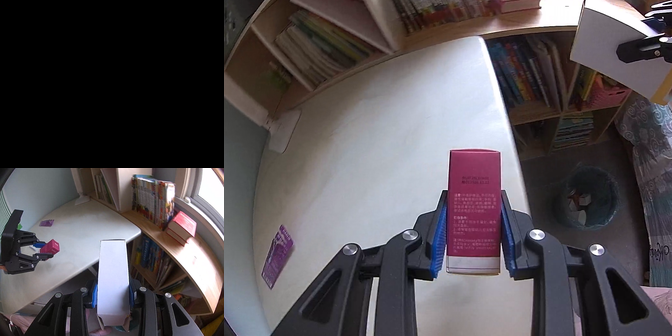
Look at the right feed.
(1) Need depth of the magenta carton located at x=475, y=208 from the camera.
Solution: 3.9 inches
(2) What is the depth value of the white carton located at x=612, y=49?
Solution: 5.1 inches
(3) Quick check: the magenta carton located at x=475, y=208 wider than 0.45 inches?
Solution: yes
